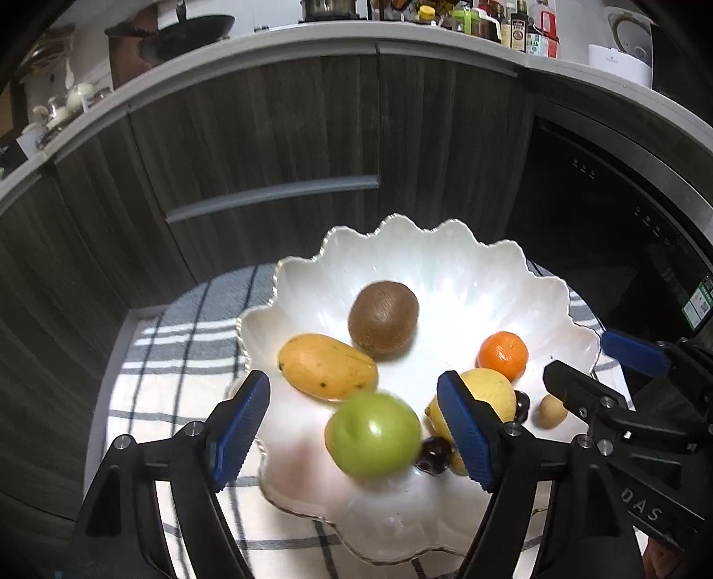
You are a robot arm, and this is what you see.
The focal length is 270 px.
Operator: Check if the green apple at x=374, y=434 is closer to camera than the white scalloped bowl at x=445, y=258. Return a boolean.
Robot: True
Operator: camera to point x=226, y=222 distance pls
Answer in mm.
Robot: 655 mm
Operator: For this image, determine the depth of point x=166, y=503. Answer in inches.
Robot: 6 in
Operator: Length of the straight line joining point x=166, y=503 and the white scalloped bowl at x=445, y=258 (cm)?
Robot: 35 cm
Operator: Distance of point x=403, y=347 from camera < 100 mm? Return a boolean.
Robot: False
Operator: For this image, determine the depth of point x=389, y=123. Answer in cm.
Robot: 52 cm
